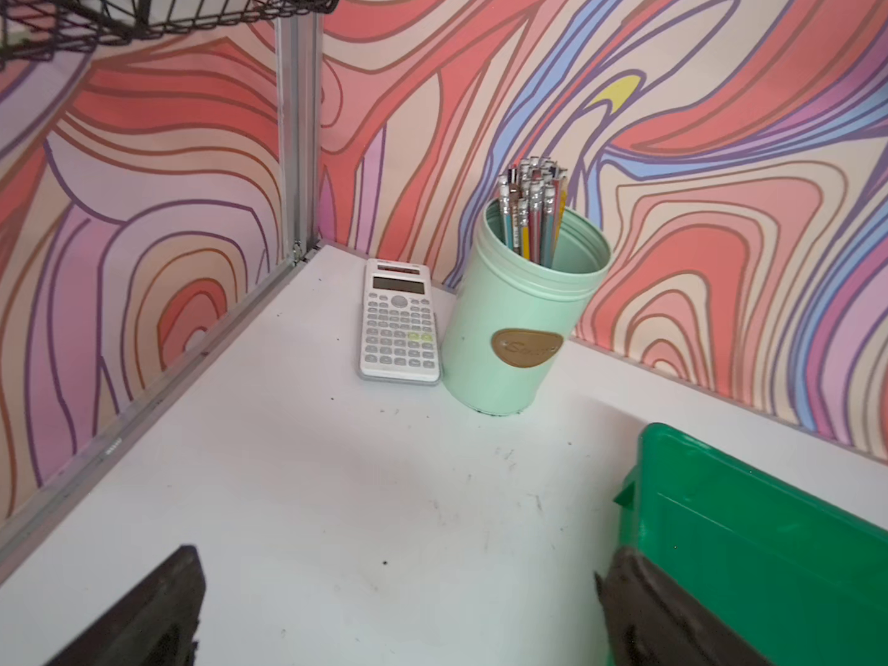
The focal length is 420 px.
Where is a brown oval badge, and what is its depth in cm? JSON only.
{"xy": [526, 350], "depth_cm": 33.3}
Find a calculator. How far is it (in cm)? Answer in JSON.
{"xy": [400, 320], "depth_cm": 43.4}
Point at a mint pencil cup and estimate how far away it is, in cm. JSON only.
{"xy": [487, 381], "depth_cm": 36.4}
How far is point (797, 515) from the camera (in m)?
0.307
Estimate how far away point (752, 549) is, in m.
0.333
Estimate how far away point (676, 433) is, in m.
0.328
